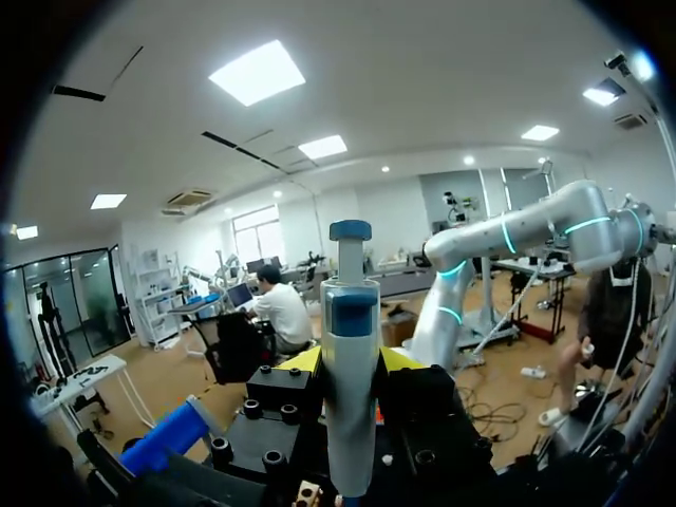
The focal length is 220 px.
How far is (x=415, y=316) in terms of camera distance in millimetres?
2386

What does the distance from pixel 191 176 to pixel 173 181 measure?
0.974ft

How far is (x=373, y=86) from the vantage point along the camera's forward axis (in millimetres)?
1606

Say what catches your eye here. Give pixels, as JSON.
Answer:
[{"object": "pipette", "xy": [349, 391]}]

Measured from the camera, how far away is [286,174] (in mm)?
3747

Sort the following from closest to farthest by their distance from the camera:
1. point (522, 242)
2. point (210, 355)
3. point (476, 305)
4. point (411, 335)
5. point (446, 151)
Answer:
1. point (522, 242)
2. point (210, 355)
3. point (411, 335)
4. point (476, 305)
5. point (446, 151)

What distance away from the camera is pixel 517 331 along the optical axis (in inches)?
69.91

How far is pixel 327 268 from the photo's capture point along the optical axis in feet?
14.87

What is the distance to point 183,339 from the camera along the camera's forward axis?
2.69 meters

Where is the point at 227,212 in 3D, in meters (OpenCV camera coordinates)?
(-3.100, -1.319, 5.043)

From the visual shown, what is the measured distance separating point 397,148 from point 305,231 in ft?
10.27

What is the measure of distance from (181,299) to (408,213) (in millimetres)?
5624

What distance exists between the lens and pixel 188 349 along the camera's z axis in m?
2.81

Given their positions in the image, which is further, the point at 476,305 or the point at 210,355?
the point at 476,305

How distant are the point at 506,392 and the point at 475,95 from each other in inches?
113.95

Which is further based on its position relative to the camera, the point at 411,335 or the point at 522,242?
the point at 411,335

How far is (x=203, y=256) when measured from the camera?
489.8 centimetres

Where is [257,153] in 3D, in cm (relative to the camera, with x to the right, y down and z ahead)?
(-123.9, -149.9, 259.1)
